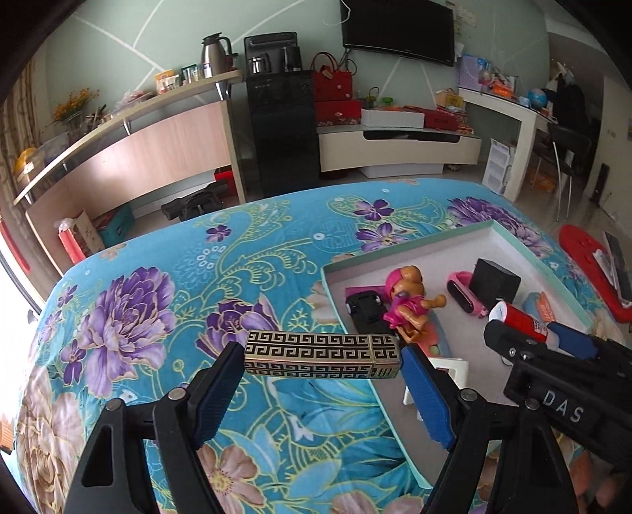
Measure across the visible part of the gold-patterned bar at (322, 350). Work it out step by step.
Actual size ≈ 2.2 cm
Opposite edges: (322, 378), (323, 333)
Size in the image = √((323 − 322)² + (378 − 333)²) = 45 px
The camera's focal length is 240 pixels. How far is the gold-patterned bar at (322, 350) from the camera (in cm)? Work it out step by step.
Distance from the camera = focal length × actual size ÷ size in the image = 240 × 2.2 ÷ 45 = 11.7 cm
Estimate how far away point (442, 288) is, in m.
0.26
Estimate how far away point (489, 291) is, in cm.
19.7
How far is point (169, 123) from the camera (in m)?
0.92
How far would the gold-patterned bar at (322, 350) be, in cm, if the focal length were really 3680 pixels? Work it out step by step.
Distance from the camera = focal length × actual size ÷ size in the image = 3680 × 2.2 ÷ 45 = 179.9 cm
